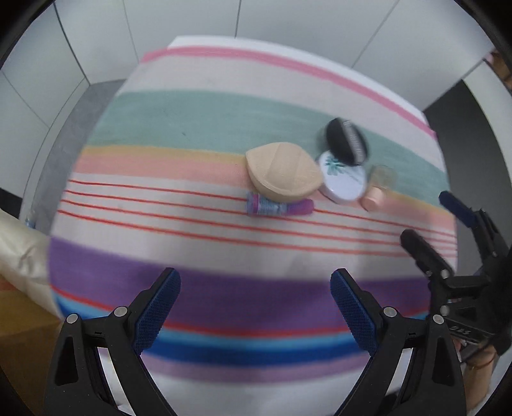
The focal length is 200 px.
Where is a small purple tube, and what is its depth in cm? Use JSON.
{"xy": [278, 207], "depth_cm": 15.8}
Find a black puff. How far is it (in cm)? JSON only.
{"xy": [347, 141], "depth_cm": 16.8}
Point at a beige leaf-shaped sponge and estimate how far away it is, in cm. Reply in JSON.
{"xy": [283, 174], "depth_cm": 15.6}
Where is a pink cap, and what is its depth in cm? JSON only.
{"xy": [376, 189], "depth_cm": 17.4}
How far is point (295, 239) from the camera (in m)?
0.170
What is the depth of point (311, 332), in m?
0.155
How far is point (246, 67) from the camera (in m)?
0.209
